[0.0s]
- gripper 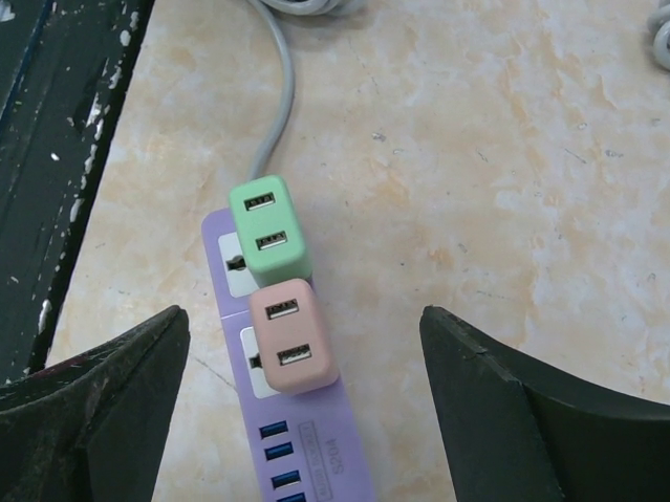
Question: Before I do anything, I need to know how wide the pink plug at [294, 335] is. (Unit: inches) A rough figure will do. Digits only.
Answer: 1

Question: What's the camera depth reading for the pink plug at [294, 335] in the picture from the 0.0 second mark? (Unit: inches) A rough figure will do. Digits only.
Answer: 7

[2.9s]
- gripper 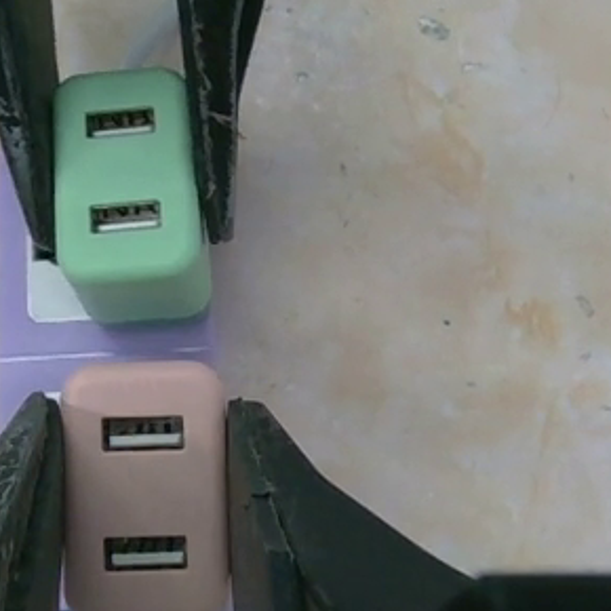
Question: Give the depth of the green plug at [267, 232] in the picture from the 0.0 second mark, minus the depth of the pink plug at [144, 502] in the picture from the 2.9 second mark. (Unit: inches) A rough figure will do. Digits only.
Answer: 2

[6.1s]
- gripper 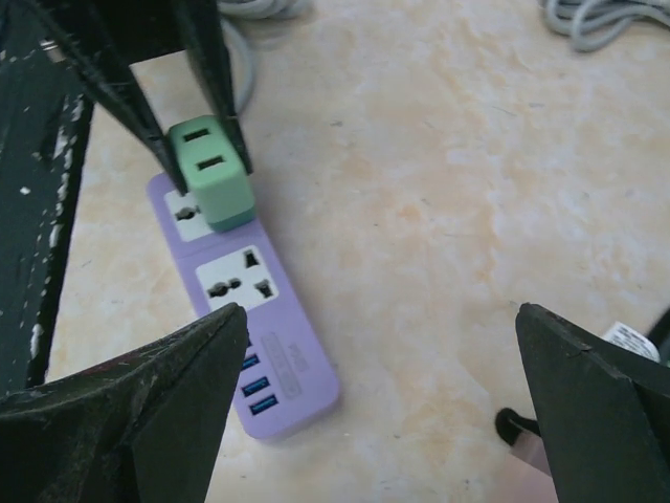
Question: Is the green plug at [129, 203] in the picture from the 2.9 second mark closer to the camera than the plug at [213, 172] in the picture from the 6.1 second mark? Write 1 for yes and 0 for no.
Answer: 1

